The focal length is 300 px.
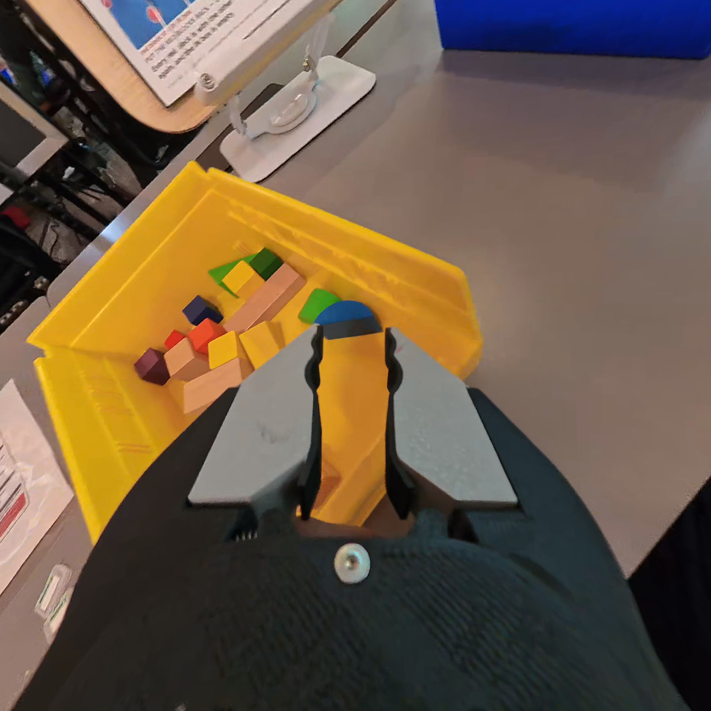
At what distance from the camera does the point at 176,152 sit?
1.461 metres

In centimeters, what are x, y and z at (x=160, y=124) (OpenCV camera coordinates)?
(-19.3, -22.8, 29.5)

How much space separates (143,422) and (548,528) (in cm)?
28.8

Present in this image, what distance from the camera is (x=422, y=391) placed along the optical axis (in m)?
0.093

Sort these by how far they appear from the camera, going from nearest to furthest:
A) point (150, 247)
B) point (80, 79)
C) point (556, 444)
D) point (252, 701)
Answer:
1. point (252, 701)
2. point (556, 444)
3. point (150, 247)
4. point (80, 79)

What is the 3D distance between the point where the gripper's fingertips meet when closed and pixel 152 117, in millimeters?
325

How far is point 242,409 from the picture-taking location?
0.281ft

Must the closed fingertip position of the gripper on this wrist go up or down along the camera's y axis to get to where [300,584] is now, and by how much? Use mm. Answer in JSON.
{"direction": "down", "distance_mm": 50}

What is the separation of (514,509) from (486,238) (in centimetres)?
24.6

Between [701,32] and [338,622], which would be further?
[701,32]

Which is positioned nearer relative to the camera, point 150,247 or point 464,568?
point 464,568

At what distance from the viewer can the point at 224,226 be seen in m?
0.312

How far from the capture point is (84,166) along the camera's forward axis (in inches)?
72.27

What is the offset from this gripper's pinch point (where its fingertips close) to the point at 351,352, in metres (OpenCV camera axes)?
(-0.003, 0.012, 0.102)

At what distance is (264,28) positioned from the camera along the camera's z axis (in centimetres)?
27.8

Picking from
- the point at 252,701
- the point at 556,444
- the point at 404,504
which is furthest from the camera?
the point at 556,444

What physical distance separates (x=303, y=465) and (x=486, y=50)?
0.493 m

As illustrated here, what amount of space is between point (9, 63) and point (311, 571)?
2.090 meters

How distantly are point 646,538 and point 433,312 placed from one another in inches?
6.35

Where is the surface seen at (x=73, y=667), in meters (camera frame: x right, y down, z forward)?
(-0.040, 0.044, 0.042)

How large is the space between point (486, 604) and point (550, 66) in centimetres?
45.2

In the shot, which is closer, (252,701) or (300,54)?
(252,701)

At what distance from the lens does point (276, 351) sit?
10.46 inches

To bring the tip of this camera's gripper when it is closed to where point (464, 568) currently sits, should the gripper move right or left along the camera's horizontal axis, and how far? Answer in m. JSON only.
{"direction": "right", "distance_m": 0.018}

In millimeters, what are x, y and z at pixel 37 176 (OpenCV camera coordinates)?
(-601, -339, 563)

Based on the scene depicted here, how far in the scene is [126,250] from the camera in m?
0.272

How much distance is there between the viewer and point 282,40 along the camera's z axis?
0.962 ft
